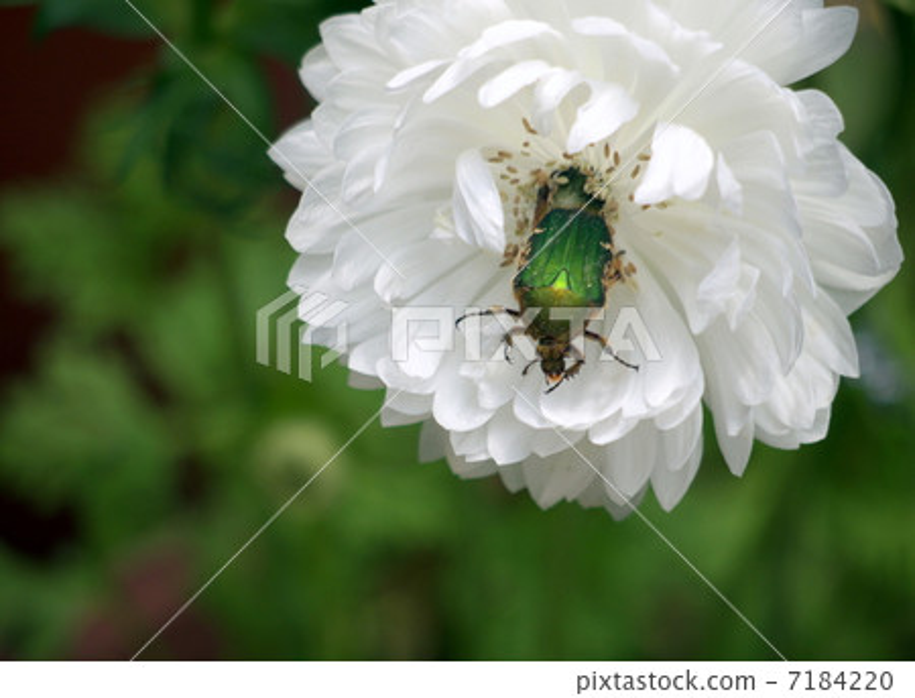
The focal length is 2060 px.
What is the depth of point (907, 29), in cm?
17.4
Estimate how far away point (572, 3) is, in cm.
15.4
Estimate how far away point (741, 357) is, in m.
0.16
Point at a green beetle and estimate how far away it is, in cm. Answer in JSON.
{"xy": [564, 275], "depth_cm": 16.4}
